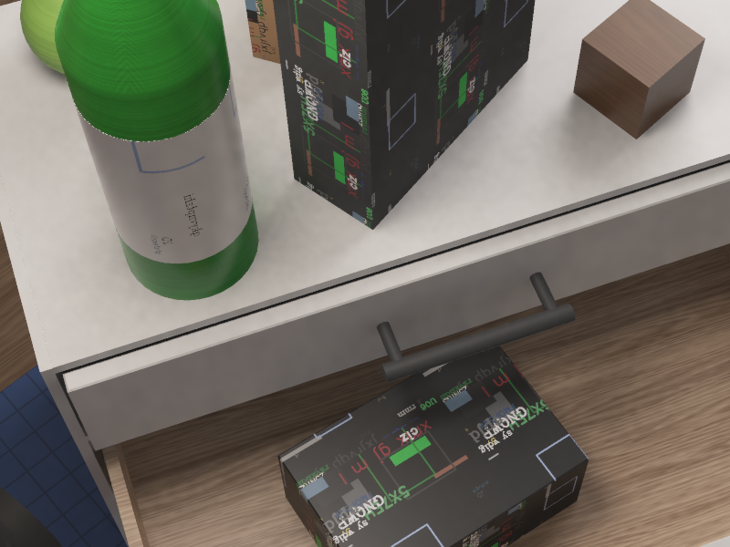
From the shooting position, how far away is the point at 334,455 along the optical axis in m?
0.846

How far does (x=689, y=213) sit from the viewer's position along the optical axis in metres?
0.837

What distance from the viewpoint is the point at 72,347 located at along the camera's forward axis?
0.763 metres

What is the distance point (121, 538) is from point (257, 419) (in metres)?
0.319

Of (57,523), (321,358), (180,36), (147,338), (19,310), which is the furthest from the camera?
(19,310)

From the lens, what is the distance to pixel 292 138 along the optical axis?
2.552 feet

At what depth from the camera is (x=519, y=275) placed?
32.63 inches

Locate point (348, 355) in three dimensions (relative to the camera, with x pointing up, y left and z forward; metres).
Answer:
(-0.049, 0.010, 0.838)

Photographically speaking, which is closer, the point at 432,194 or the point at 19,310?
the point at 432,194

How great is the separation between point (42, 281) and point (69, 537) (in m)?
0.472

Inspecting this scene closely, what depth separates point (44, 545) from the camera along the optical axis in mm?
1044

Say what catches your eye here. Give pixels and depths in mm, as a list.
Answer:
- box [437,462]: 842 mm

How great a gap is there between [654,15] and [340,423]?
305 mm

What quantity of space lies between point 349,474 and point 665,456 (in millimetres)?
220

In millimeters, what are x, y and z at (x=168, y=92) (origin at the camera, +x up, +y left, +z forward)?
(80, 87, 621)

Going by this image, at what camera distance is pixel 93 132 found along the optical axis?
65.8cm

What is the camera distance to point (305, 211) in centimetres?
80.4

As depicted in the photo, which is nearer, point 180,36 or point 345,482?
point 180,36
